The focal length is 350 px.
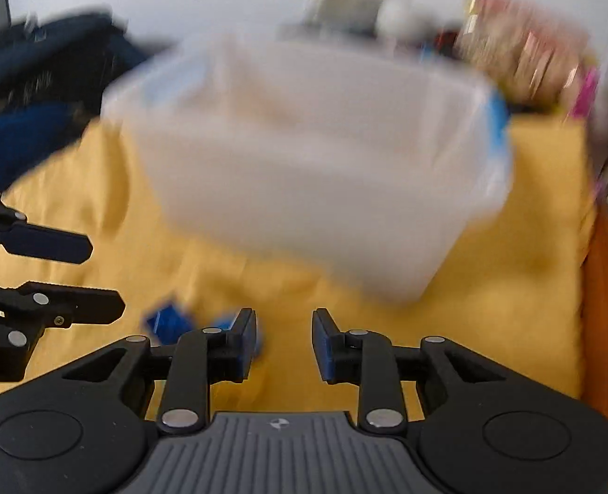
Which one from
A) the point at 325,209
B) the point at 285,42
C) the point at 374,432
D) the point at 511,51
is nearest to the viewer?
the point at 374,432

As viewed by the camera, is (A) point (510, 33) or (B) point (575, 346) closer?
(B) point (575, 346)

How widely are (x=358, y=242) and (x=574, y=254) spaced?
0.244 meters

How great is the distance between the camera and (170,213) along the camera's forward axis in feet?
0.936

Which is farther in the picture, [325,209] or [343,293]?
[343,293]

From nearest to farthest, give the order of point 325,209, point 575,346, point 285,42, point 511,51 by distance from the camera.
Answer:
point 325,209, point 575,346, point 285,42, point 511,51

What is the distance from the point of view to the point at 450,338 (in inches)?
9.43

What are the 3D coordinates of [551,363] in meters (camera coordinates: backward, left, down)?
(-0.214, -0.197, 0.093)

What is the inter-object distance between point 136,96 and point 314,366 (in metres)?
0.232

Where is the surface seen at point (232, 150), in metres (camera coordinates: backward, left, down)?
(-0.189, 0.040, -0.054)

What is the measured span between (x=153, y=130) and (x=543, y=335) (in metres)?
0.328

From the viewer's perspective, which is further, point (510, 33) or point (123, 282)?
point (510, 33)

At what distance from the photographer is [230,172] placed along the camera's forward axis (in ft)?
0.682

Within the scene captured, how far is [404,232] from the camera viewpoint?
0.194m

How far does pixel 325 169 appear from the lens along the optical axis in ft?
0.544

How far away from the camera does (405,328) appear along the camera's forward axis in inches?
9.68

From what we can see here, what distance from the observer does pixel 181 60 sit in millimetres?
259

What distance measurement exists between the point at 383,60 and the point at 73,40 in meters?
0.567

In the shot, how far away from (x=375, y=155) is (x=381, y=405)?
30.4 centimetres

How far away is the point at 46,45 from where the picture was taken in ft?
1.299

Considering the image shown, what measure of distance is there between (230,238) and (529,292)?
26.2 cm

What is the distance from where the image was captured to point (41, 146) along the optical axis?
1.916 ft

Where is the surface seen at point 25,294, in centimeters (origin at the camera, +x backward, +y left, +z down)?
(-11.2, 11.7, 2.1)
